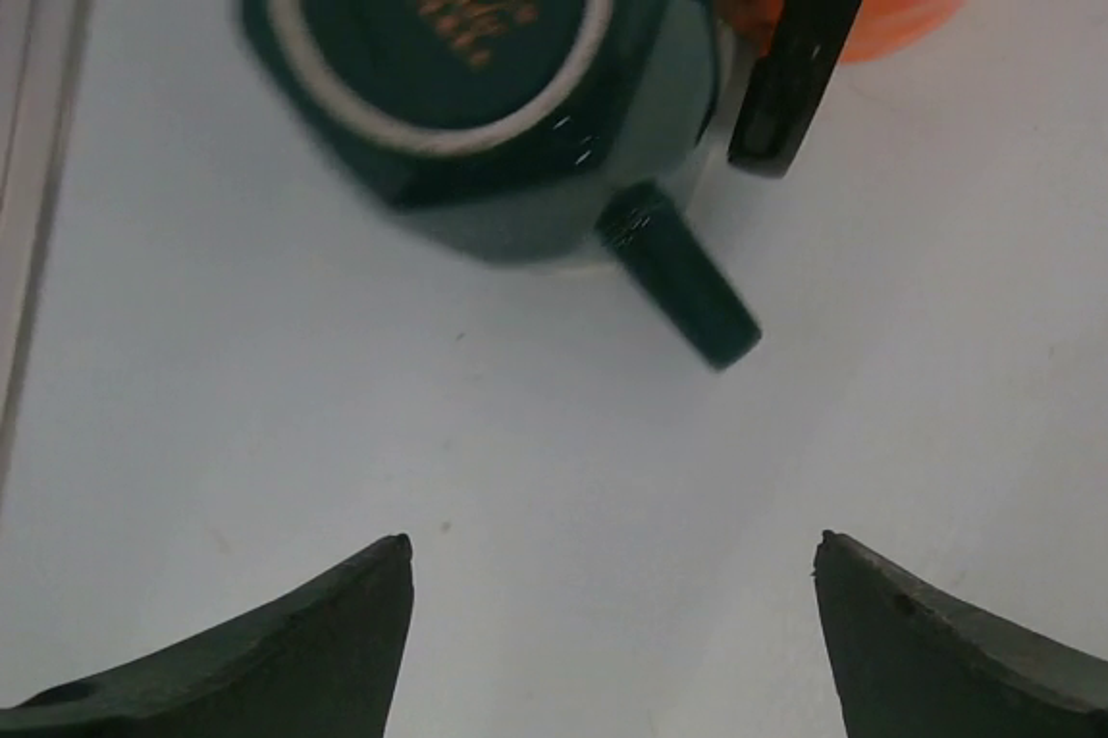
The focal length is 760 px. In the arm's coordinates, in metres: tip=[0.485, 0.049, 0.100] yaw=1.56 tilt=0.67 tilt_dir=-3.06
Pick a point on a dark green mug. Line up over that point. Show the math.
Dark green mug: at (507, 133)
Spot straight below the gripper: (636, 467)
Offset right in the picture ≈ -0.011 m
Offset up in the picture ≈ 0.073 m
Picture right, in the arm's axes = (cos(yaw), sin(yaw)) = (cos(1.56), sin(1.56)) = (0.011, 1.000)
Picture up, in the arm's axes = (-sin(yaw), cos(yaw)) = (-1.000, 0.011)
Move = offset right × picture right + offset up × picture up = -0.011 × (0.011, 1.000) + 0.073 × (-1.000, 0.011) = (-0.073, -0.010) m
Target = tip + move = (0.485, 0.049) + (-0.073, -0.010) = (0.412, 0.039) m
Distance to move = √((-0.073)² + (-0.010)²) = 0.074 m
Lined up before the move (within 0.02 m)? 0.074 ≥ 0.02, so no
